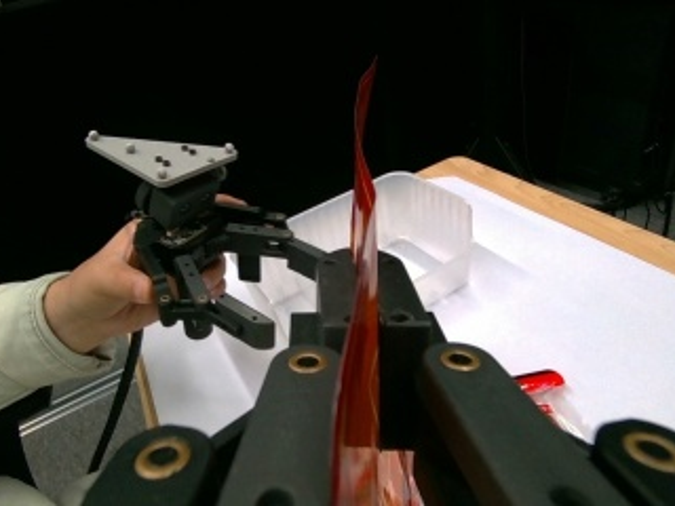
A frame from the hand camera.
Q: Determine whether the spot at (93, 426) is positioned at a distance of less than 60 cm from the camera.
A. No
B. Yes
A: A
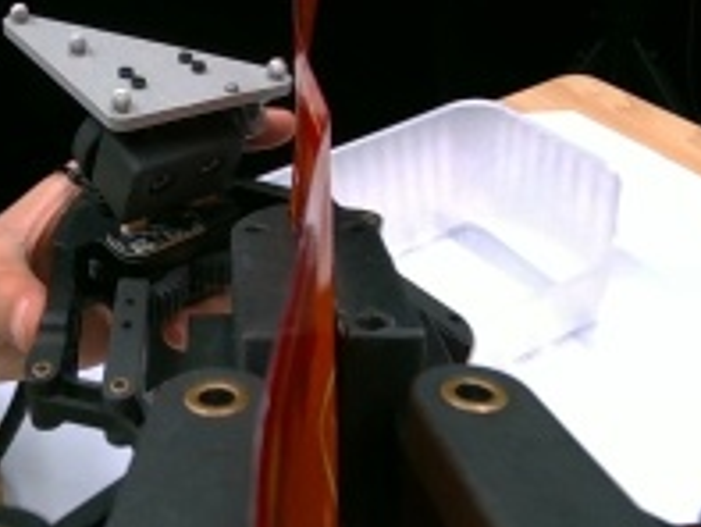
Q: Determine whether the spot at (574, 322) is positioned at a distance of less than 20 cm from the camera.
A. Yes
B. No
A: B
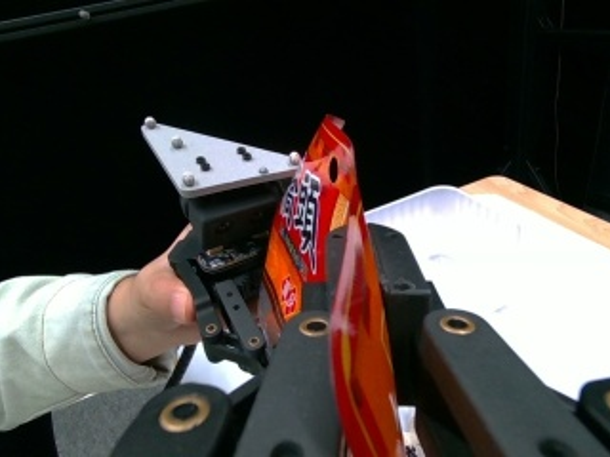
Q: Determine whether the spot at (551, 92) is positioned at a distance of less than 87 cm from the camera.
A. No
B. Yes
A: A
